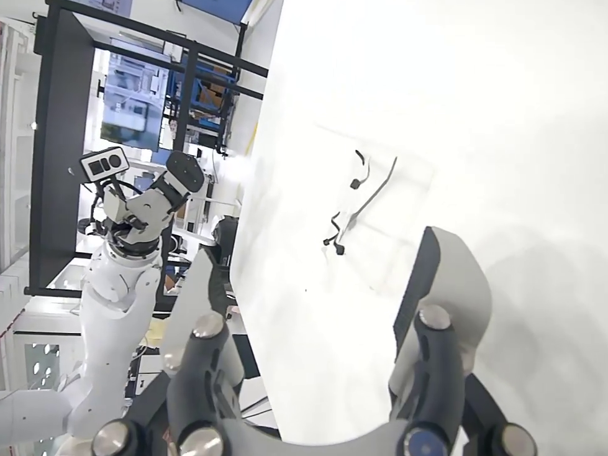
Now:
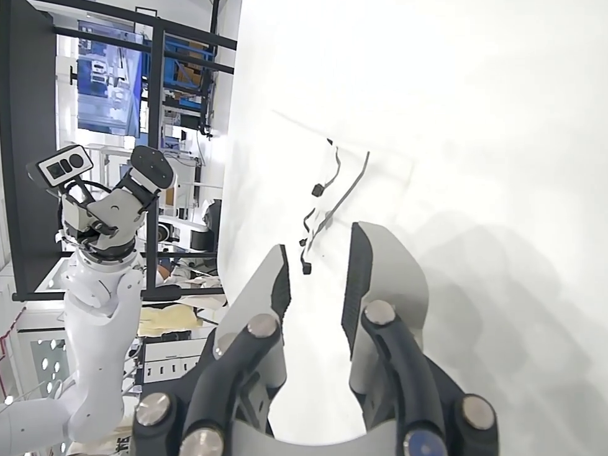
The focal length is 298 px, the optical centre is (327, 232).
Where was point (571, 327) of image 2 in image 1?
[564, 291]
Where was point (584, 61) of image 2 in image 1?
[574, 87]
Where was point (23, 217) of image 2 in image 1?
[45, 215]
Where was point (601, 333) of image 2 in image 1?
[588, 293]
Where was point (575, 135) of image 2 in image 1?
[566, 142]
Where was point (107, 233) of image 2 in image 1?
[139, 228]
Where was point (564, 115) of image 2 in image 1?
[558, 128]
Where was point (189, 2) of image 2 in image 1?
[217, 30]
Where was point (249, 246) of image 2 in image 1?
[266, 252]
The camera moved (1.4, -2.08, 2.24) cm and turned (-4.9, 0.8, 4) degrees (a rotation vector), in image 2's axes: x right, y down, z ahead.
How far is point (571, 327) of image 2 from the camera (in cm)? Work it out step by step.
Same point in image 1: (564, 291)
Lens distortion: too large to triangulate
Depth ~ 8.1 cm
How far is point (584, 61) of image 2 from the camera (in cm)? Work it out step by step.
Same point in image 1: (574, 87)
Lens distortion: too large to triangulate
Depth ~ 7.7 cm
